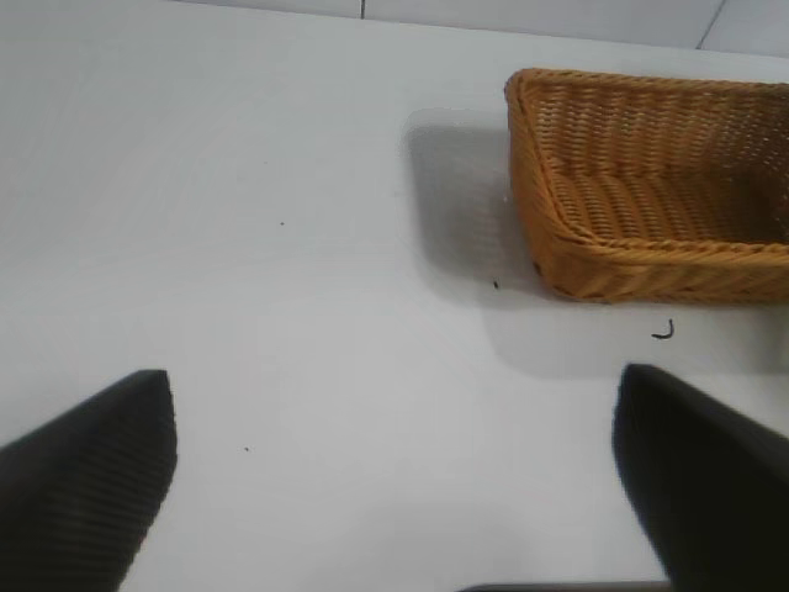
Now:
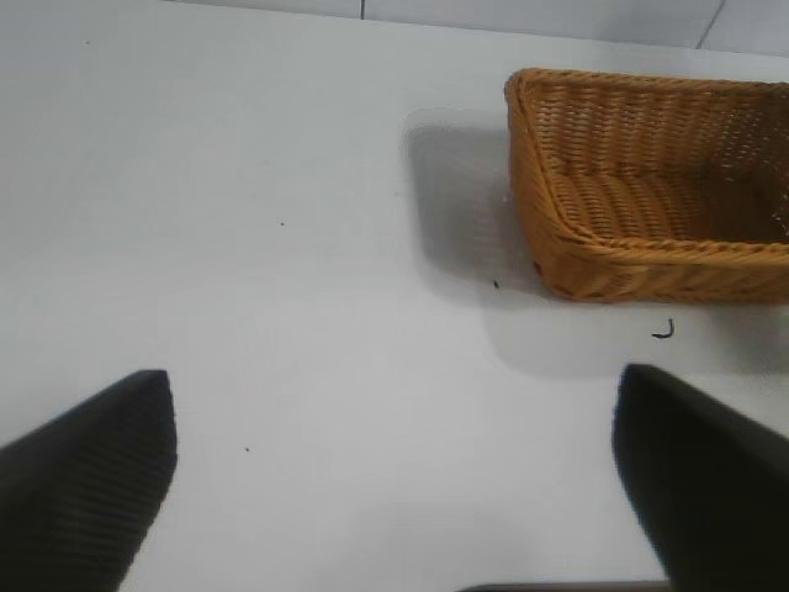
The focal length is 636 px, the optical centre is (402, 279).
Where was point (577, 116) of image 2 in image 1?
[577, 116]
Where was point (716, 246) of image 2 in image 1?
[716, 246]
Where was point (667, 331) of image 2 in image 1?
[667, 331]
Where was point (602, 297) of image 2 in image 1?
[601, 298]
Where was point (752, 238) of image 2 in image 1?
[752, 238]
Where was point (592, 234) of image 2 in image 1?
[592, 235]
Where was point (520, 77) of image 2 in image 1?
[520, 77]
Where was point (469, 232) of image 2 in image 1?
[468, 232]
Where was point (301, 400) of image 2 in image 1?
[300, 400]
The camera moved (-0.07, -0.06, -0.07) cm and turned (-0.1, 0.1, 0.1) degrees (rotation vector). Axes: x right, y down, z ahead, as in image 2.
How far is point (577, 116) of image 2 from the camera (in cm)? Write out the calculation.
In image 1: (577, 116)
Lens distortion: small
Corrected for the turn = (577, 116) rotated by (0.1, -0.1, -0.1) degrees = (576, 115)
Shift in x = 576 − 577 = -1 px, too small to triangulate
Depth ≈ 51.6 cm
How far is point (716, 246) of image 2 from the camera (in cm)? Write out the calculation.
In image 1: (716, 246)
Lens distortion: small
Corrected for the turn = (716, 246) rotated by (0.1, -0.1, -0.1) degrees = (715, 244)
Shift in y = 244 − 246 = -2 px, too small to triangulate
Depth ≈ 38.5 cm
